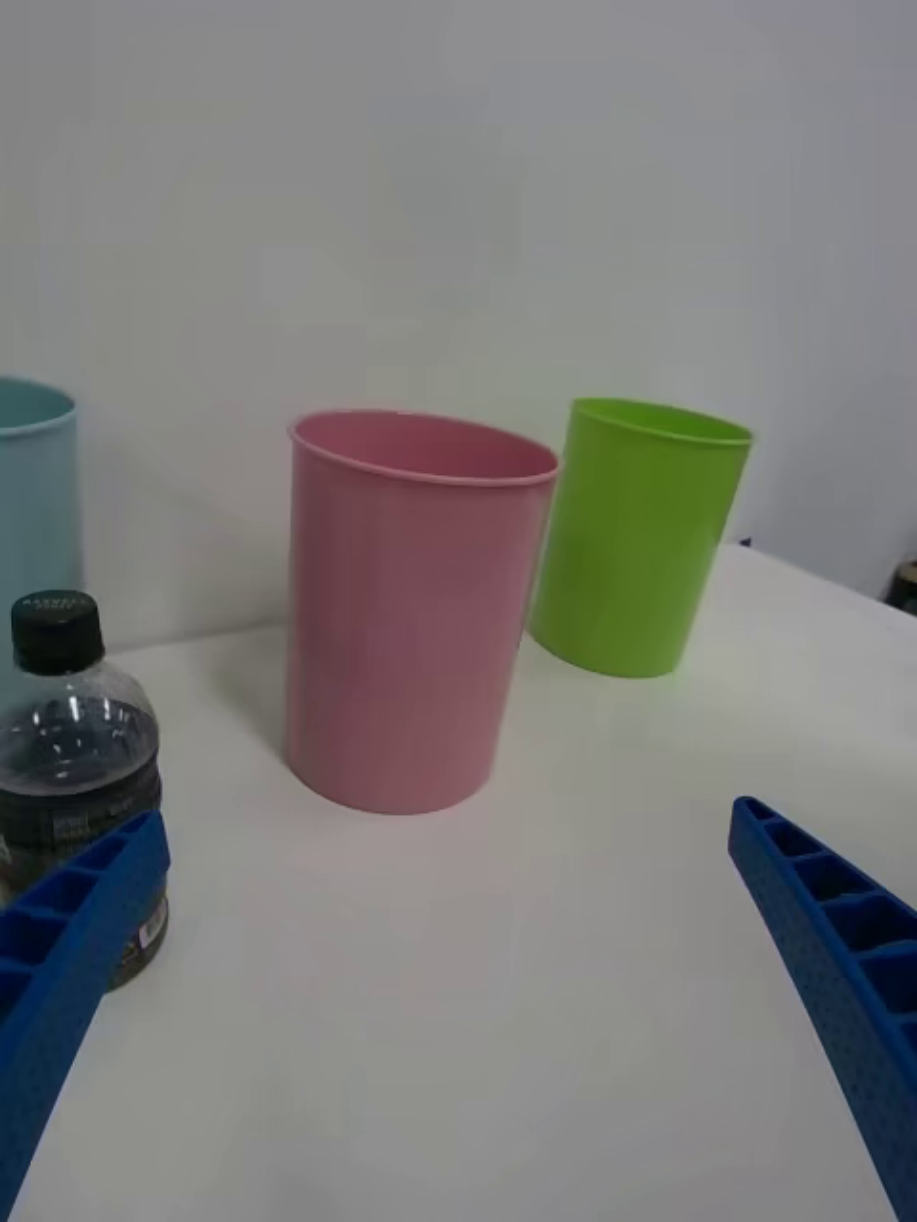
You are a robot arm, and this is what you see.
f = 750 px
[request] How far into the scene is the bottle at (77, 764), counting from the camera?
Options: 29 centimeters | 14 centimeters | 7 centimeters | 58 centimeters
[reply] 29 centimeters
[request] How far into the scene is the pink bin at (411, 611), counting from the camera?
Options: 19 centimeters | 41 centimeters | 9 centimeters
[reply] 41 centimeters
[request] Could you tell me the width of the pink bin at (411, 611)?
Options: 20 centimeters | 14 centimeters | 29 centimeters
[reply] 14 centimeters
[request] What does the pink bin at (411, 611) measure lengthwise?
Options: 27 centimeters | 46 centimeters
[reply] 27 centimeters
